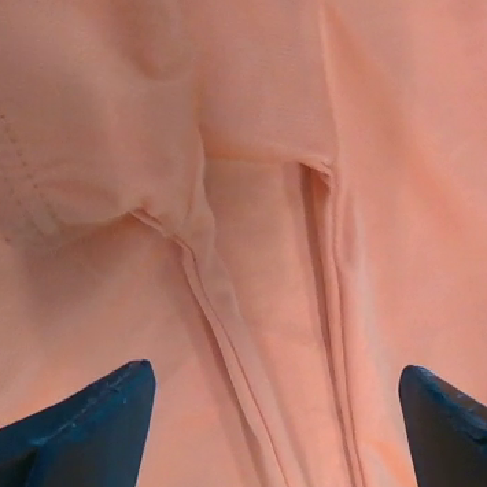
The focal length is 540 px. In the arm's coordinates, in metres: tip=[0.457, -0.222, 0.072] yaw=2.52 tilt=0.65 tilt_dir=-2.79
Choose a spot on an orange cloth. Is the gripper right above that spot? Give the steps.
Orange cloth: pixel (240, 181)
Spot straight below the gripper: (221, 317)
Offset right in the image ≈ 0.007 m
Offset up in the image ≈ 0.048 m
Image right, in the arm's axes = (cos(yaw), sin(yaw)) = (cos(2.52), sin(2.52)) = (-0.813, 0.582)
Image up, in the arm's axes = (-sin(yaw), cos(yaw)) = (-0.582, -0.813)
Move = offset right * image right + offset up * image up = 0.007 * (-0.813, 0.582) + 0.048 * (-0.582, -0.813) = (-0.034, -0.035) m
Goal = tip + move = (0.457, -0.222) + (-0.034, -0.035) = (0.423, -0.257) m
Distance to move = sqrt((-0.034)^2 + (-0.035)^2) = 0.049 m
Lined up (within 0.02 m)? 0.049 >= 0.02, so no
